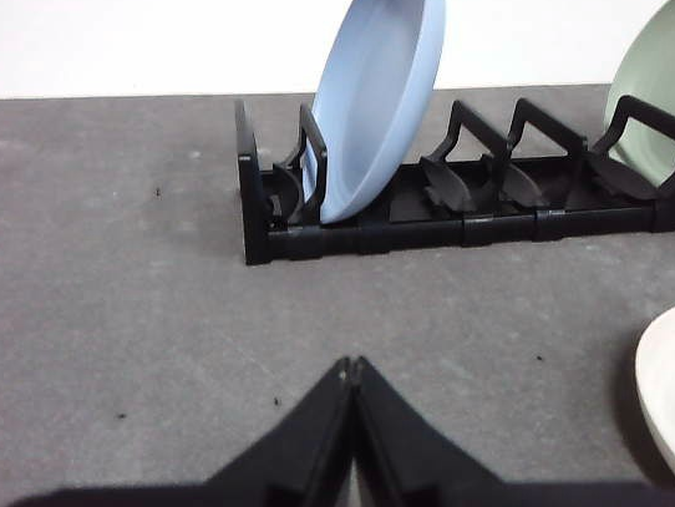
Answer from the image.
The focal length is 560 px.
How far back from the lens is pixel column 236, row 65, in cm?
70.9 cm
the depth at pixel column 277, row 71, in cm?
72.4 cm
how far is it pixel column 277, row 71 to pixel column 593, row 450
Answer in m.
0.597 m
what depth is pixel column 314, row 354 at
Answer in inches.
12.3 in
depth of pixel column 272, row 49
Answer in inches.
27.9 in
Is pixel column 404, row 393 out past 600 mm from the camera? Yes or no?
no
